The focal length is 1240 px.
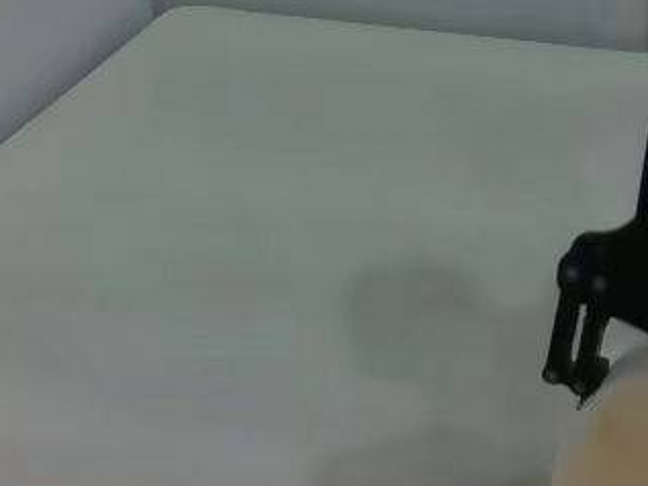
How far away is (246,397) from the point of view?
1.705 ft

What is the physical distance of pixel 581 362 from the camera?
16.86 inches

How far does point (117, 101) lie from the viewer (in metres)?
0.788

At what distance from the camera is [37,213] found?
652 millimetres

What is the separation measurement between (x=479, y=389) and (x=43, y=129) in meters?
0.344

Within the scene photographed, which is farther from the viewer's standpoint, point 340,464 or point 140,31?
point 140,31

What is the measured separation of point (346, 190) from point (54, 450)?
262mm

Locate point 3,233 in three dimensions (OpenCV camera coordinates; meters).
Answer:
(-0.164, -0.005, 0.633)

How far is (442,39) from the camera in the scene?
0.909 meters

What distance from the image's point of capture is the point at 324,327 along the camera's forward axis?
1.863 ft

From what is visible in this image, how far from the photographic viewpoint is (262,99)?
2.627 ft

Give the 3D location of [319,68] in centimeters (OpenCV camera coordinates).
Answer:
(-0.3, -12.0, 85.2)

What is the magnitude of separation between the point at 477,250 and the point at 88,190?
0.213 m

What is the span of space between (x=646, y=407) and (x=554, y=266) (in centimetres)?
23.7

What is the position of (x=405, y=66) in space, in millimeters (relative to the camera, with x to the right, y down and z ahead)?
(56, -123, 861)

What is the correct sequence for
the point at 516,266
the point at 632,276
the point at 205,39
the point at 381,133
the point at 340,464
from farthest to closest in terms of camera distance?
the point at 205,39
the point at 381,133
the point at 516,266
the point at 340,464
the point at 632,276

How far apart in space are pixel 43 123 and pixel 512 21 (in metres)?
0.351

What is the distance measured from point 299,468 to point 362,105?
0.363 metres

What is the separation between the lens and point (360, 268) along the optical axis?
0.617 m

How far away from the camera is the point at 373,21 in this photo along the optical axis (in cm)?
92.9

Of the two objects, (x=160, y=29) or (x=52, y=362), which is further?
(x=160, y=29)

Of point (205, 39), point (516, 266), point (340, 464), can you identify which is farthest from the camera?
point (205, 39)

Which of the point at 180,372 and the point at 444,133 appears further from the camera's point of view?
the point at 444,133
